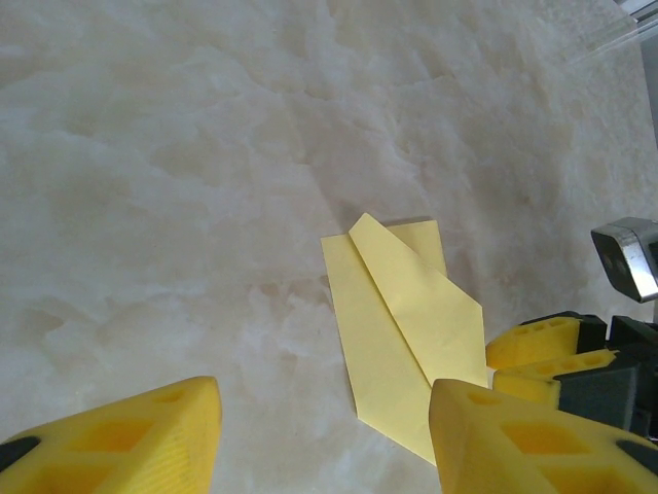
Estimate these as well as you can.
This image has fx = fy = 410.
How far away from the viewer does pixel (335, 64) sit?
=> Approximately 257 mm.
Given 600 mm, is pixel (307, 60) nearer the camera than that? Return a boolean.
=> True
Give me the direct distance from pixel (184, 437) to pixel (335, 64).
=> Approximately 241 mm.
How much is the distance from pixel (307, 60) to pixel (221, 165)?
=> Approximately 94 mm.
Can you tell how far pixel (184, 437) is from the camera?
=> Approximately 72 mm.
how far is it pixel (497, 471) to pixel (604, 207)
=> Approximately 502 mm.
Which one's nearer, pixel (604, 207) or pixel (497, 471)?
=> Pixel (497, 471).
What depth would a depth sensor at the camera report for pixel (221, 165)?
=> Approximately 203 mm.
